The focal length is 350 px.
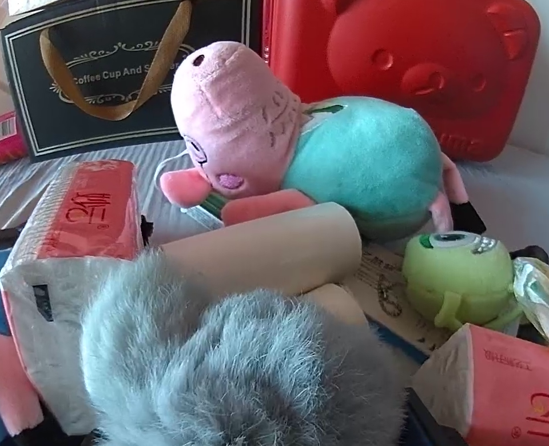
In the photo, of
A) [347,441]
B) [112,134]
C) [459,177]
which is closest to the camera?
[347,441]

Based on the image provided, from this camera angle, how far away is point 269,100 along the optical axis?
193 mm

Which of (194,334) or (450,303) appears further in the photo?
(450,303)

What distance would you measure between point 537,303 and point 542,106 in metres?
0.591

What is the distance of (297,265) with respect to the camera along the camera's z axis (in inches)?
6.86

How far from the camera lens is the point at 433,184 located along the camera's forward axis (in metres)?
0.203

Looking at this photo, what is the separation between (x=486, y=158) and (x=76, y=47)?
479 millimetres

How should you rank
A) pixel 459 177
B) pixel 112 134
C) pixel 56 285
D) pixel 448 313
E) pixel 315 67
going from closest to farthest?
pixel 56 285, pixel 448 313, pixel 459 177, pixel 315 67, pixel 112 134

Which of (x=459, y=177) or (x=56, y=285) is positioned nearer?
(x=56, y=285)

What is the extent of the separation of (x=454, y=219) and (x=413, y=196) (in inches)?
2.29

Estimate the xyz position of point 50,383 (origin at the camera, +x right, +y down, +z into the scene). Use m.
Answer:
(-0.084, 0.055, 0.101)

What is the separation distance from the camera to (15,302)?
3.42 inches

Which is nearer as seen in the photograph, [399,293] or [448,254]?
[448,254]

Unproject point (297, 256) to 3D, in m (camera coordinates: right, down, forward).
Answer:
(0.012, 0.017, 0.175)

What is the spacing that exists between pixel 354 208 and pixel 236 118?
0.085 m

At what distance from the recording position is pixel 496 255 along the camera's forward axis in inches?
6.25

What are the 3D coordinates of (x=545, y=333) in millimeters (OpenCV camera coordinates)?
(104, 36, 100)

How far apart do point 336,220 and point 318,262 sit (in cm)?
2.6

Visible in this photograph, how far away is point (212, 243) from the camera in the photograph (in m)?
0.167

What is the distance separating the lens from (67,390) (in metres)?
0.105

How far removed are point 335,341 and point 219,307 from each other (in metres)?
0.030

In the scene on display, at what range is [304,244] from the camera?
7.02 inches

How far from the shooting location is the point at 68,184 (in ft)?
0.476
